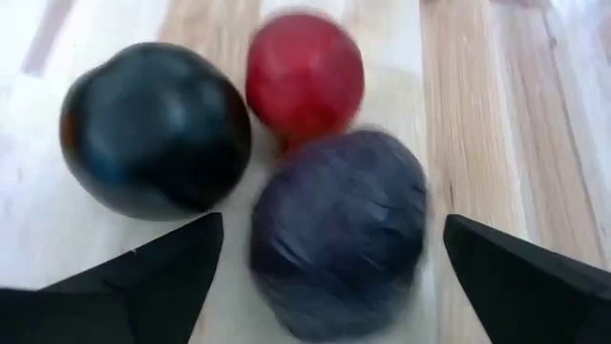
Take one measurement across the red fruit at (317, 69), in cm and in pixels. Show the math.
True span ≈ 4.2 cm
Edges: (246, 98), (359, 53)
Apparent span = √((359 − 246)² + (98 − 53)²) = 122 px
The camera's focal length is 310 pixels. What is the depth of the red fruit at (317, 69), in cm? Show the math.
Depth = focal length × true span / apparent span = 310 × 4.2 / 122 = 10.7 cm
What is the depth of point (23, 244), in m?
0.111
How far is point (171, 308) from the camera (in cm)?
7.5
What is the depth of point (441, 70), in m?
0.158
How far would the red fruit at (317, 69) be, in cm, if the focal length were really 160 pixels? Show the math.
Depth = focal length × true span / apparent span = 160 × 4.2 / 122 = 5.5 cm
